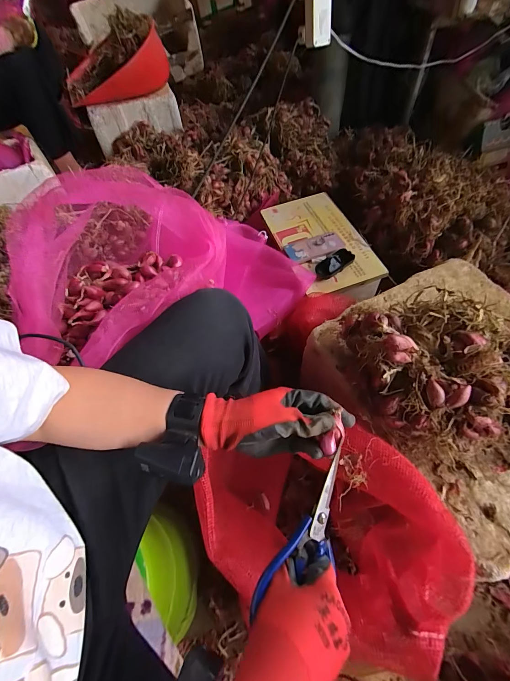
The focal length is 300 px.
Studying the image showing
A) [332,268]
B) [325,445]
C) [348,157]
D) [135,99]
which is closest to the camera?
[325,445]

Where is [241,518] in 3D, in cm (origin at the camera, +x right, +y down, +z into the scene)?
(-2.4, 30.5, 51.8)

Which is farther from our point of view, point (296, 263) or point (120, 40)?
point (120, 40)

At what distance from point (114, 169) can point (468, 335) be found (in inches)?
20.77

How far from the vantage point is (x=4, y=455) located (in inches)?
10.22

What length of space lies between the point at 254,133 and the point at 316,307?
931 millimetres

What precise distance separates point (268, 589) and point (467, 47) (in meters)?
1.887

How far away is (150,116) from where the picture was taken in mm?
1410

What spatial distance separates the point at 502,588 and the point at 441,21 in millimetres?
1650

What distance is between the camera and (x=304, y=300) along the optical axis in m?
0.758

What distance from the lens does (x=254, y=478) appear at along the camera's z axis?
1.944 feet

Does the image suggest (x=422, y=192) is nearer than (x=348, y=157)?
Yes

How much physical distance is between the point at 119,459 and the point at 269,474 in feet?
1.073

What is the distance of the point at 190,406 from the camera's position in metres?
0.328

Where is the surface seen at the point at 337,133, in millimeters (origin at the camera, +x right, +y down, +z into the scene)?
(362, -909, 1330)

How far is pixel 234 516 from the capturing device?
51.7 centimetres

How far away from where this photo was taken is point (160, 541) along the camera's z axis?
57.2 cm

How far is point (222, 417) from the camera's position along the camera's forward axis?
33.0 centimetres

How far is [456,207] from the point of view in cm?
84.2

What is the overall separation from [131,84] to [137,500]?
1.598 meters

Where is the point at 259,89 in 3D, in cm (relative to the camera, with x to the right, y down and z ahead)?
(2.3, -131.9, 159.1)

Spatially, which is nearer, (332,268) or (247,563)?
(247,563)

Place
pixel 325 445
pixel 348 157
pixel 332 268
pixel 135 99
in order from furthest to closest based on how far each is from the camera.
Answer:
pixel 135 99
pixel 348 157
pixel 332 268
pixel 325 445
